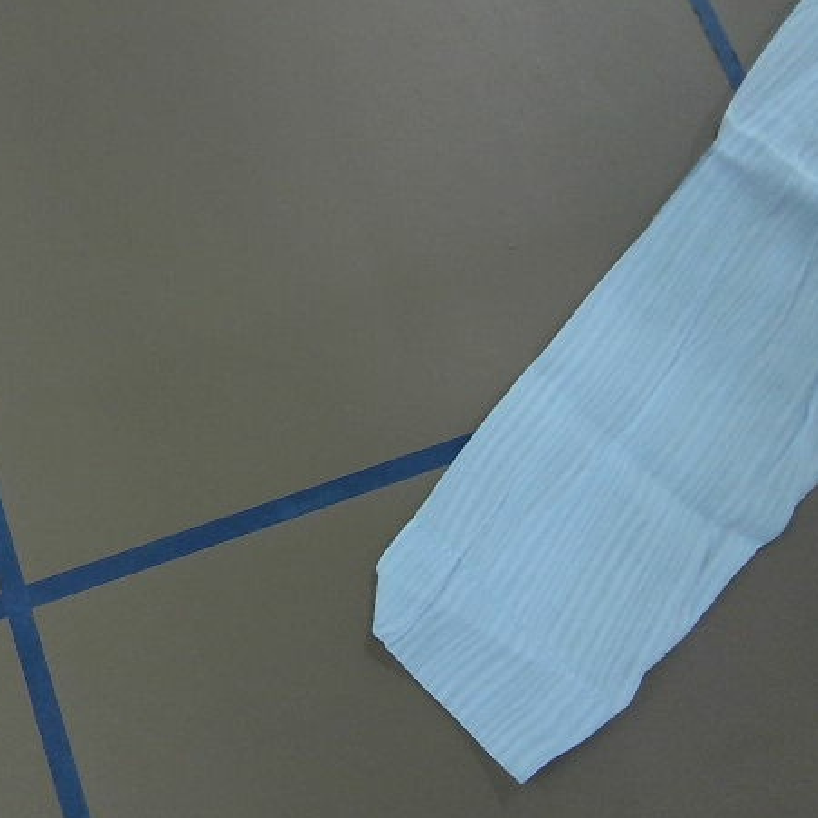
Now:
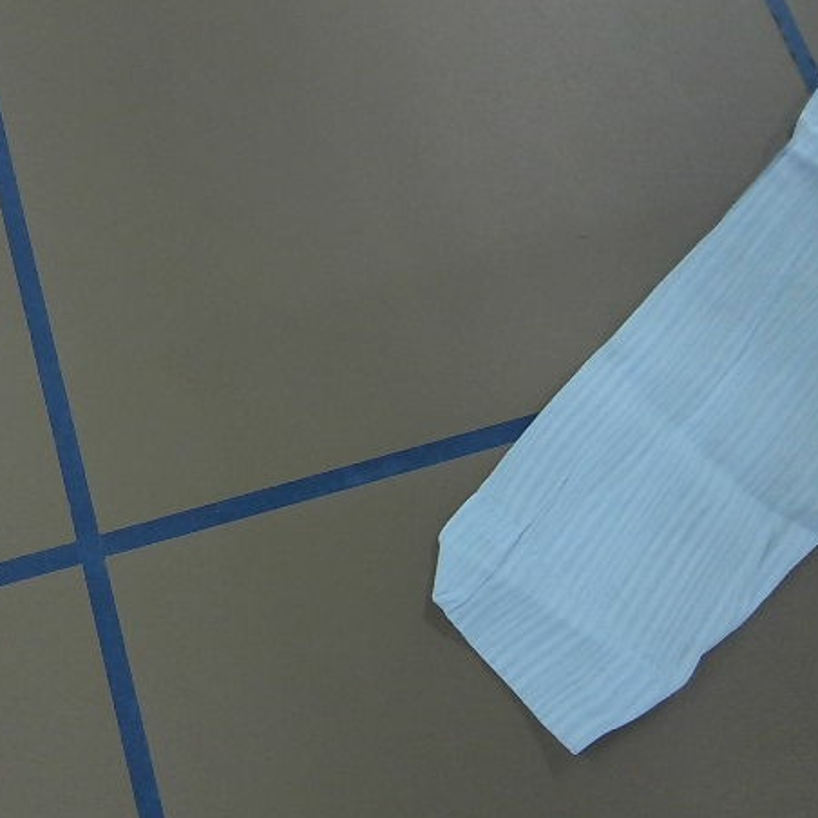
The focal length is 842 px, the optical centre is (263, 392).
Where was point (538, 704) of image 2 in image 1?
[483, 733]
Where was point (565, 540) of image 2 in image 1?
[504, 562]
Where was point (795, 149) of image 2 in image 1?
[720, 148]
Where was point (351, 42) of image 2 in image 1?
[268, 51]
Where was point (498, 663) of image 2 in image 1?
[441, 693]
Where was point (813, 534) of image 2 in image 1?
[750, 542]
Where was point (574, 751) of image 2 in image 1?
[520, 780]
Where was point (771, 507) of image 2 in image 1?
[708, 517]
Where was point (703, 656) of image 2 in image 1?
[645, 673]
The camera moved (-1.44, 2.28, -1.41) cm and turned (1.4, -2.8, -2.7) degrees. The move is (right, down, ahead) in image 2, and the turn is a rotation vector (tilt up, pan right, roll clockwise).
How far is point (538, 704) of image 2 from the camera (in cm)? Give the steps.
Same point in image 1: (483, 733)
Lens distortion: small
Without the rotation = (483, 733) rotated by (-1.4, 2.8, 2.7) degrees = (513, 773)
Shift in y = 773 - 704 = 69 px
Pixels from centre = 773 - 392 = 381 px
Depth = (focal length * move down - pixels from centre * move ahead) / shift = (842 * 2.28 - 381 * (-1.41)) / 69 = (1919.76 - (-537.21)) / 69 = 2456.97 / 69 = 35.6 cm
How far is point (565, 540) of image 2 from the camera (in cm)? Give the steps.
Same point in image 1: (504, 562)
Lens distortion: small
Without the rotation = (504, 562) rotated by (-1.4, 2.8, 2.7) degrees = (542, 599)
Shift in y = 599 - 540 = 59 px
Pixels from centre = 599 - 392 = 207 px
Depth = (focal length * move down - pixels from centre * move ahead) / shift = (842 * 2.28 - 207 * (-1.41)) / 59 = (1919.76 - (-291.87)) / 59 = 2211.63 / 59 = 37.5 cm
